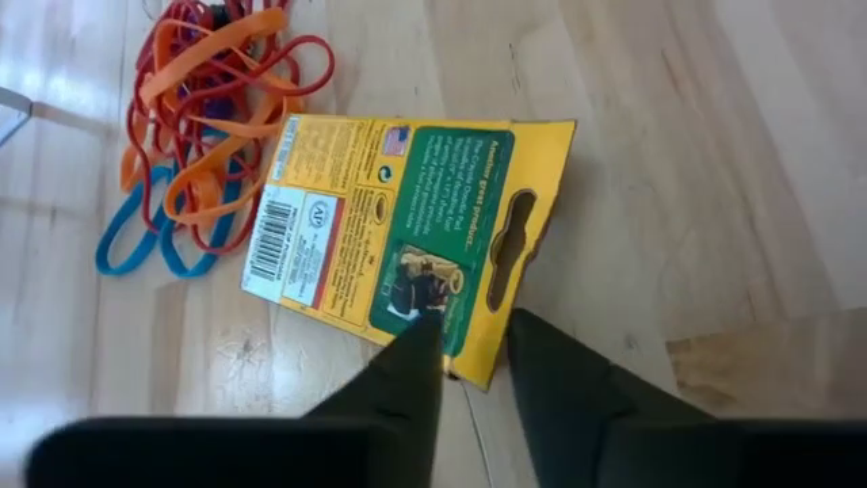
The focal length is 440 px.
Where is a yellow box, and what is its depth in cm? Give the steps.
Pixel: (386, 248)
Endpoints: (357, 333), (434, 120)
Apparent span = √((434 - 357)² + (333 - 120)²) = 226 px
Actual span ≈ 6.7 cm
Depth = focal length × actual span / apparent span = 440 × 6.7 / 226 = 13.0 cm
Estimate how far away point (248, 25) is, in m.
0.180
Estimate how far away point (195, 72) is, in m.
0.188
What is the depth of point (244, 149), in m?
0.195
